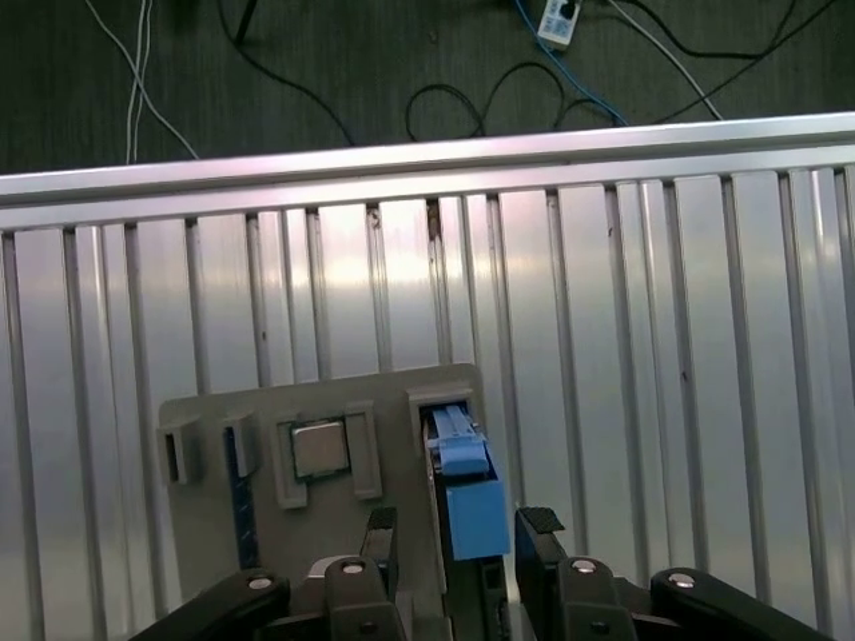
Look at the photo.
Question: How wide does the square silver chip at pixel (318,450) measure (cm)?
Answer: I'd put it at 3.2 cm.

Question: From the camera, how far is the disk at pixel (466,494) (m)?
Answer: About 0.189 m.

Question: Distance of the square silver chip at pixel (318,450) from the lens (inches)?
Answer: The depth is 13.0 in.

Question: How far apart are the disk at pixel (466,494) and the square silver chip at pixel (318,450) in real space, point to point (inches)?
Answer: That's roughly 6.4 in.

